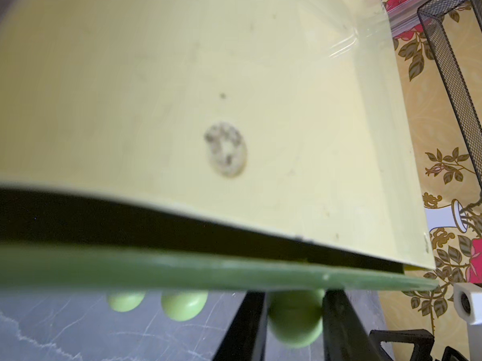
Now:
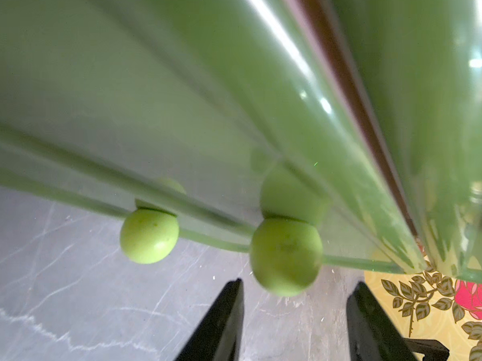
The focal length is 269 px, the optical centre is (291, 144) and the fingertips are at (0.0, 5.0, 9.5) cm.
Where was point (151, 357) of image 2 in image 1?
out of view
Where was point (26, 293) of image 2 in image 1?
[49, 328]
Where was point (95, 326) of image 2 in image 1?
[99, 347]
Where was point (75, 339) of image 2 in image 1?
[85, 357]
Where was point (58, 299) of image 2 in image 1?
[71, 330]
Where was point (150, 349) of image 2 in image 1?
out of view
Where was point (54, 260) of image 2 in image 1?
[65, 304]
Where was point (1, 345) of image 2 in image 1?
out of view
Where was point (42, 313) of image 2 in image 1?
[61, 341]
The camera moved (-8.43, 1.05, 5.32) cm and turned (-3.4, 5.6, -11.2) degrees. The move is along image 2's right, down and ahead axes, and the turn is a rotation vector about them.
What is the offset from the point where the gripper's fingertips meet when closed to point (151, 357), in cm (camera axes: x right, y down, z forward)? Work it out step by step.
Same point in image 1: out of view, so can't triangulate
Estimated depth: about 15.9 cm
Right of the camera: about -8.3 cm
Down from the camera: about 11.9 cm
From the fingertips = (right, down, depth) - fingertips = (-8.3, 11.9, 15.9) - (0.0, 5.0, 9.5) = (-8.3, 6.9, 6.4) cm
Would closing now pinch that exact spot? no
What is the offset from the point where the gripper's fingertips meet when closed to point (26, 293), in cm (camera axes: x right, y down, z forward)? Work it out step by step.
Same point in image 1: (49, 328)
Lens distortion: small
Without the rotation = (49, 328) rotated by (3.4, -5.6, 11.2) degrees = (-27, 268)
Shift in x = -27 - 26 = -53 px
Pixels from centre = -27 - 291 = -318 px
Depth = (focal length * move right - pixels from centre * move ahead) / shift = (269 * (-8.43) - (-318) * 5.32) / (-53) = (-2267.67 - (-1691.76)) / (-53) = -575.91 / (-53) = 10.9 cm
Right of the camera: about -10.8 cm
Down from the camera: about 5.7 cm
From the fingertips = (right, down, depth) - fingertips = (-10.8, 5.7, 10.9) - (0.0, 5.0, 9.5) = (-10.8, 0.7, 1.4) cm
Would closing now pinch that exact spot? no
